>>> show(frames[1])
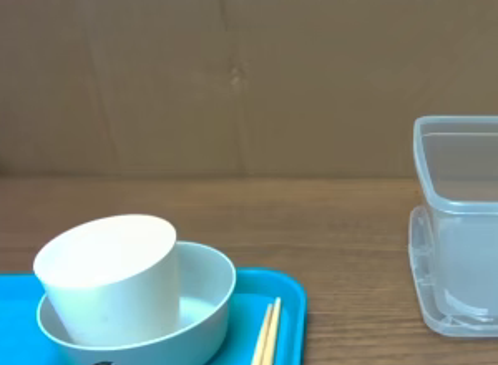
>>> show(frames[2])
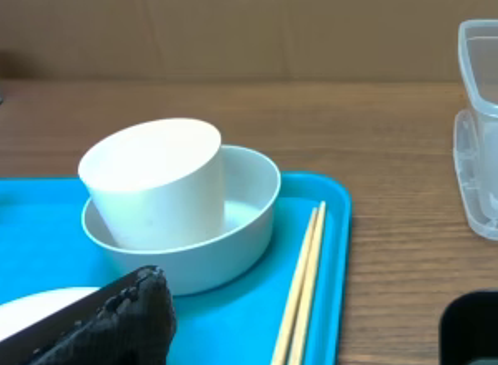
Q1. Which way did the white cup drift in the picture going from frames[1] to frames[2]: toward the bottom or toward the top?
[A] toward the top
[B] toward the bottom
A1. A

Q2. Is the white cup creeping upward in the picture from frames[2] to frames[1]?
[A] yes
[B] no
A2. B

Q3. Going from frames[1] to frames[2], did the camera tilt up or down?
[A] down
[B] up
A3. A

